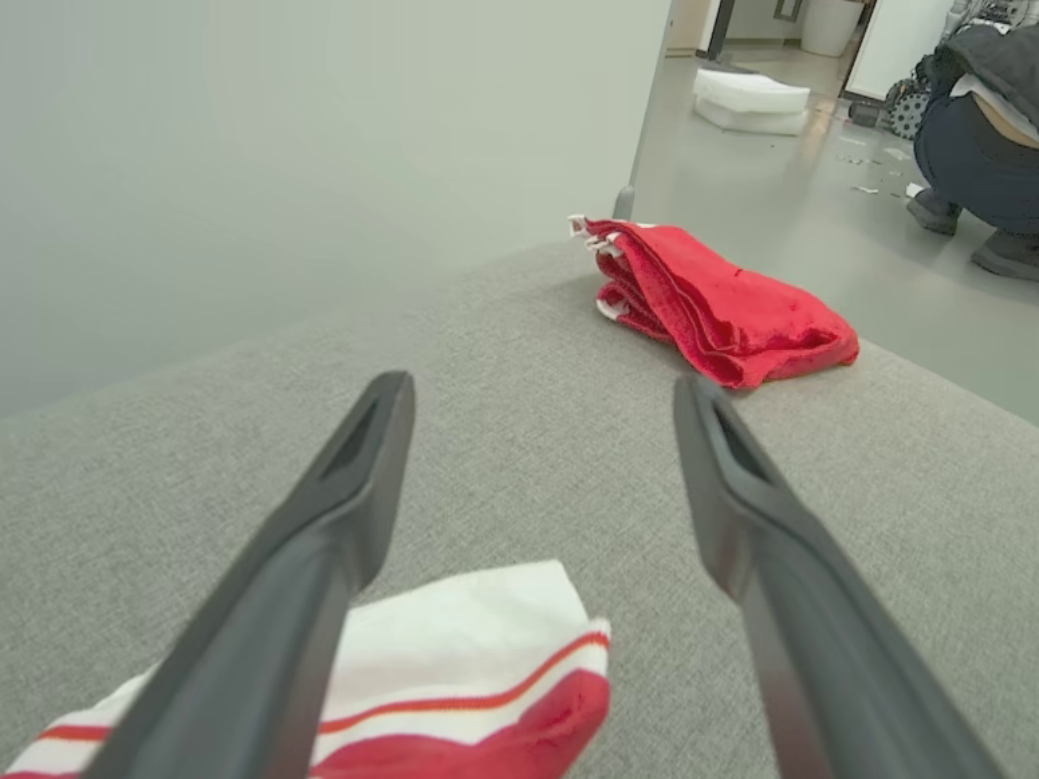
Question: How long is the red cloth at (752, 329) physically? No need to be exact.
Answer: Approx. 17 cm

